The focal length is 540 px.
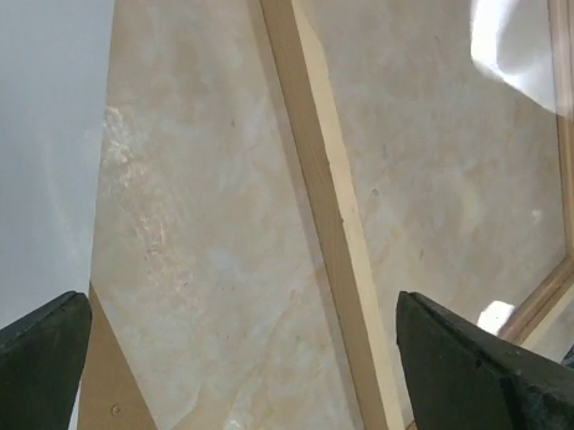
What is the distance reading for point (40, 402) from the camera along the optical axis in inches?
4.24

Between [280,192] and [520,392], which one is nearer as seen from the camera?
[520,392]

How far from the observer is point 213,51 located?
0.248m

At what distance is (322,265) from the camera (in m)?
0.309

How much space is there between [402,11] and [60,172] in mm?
237

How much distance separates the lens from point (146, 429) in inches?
9.21

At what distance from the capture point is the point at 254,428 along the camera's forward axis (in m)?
0.282

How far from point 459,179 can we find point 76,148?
0.940ft

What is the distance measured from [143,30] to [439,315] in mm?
169

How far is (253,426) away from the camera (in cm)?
28.2

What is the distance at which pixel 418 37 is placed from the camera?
1.167ft

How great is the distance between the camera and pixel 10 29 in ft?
0.610

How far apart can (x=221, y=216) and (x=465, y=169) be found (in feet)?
0.733

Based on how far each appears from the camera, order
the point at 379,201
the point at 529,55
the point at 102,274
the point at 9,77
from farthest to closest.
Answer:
the point at 529,55
the point at 379,201
the point at 102,274
the point at 9,77

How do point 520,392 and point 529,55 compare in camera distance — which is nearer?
point 520,392

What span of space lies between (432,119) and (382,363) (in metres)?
0.166

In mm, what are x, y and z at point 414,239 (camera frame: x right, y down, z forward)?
(85, 17, 369)

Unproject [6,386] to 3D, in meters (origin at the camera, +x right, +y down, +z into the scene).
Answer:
(-0.051, 0.031, 0.093)

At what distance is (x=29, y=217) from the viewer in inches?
7.66

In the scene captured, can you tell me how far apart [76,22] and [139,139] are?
0.051m

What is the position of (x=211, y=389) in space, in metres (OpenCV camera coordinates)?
(-0.038, 0.087, 0.261)

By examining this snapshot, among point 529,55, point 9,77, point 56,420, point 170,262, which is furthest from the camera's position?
point 529,55

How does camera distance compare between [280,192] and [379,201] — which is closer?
[280,192]
